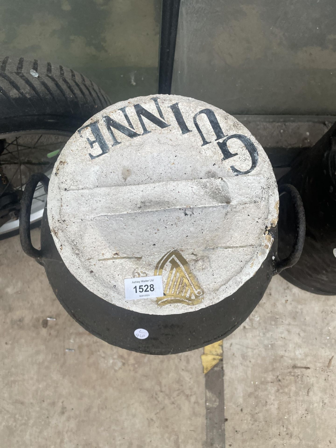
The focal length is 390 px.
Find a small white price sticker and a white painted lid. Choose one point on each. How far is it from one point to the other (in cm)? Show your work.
Small white price sticker: pixel (144, 287), depth ≈ 60.8 cm
White painted lid: pixel (162, 202), depth ≈ 61.2 cm
Offset across the image ≈ 13.7 cm
Depth offset = 61.2 − 60.8 = 0.4 cm
Distance = √(offset across the image² + depth offset²) = √(13.7² + 0.4²) = 13.7 cm
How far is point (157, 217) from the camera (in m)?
0.627
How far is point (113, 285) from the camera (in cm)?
60.9
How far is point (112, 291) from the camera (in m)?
0.610
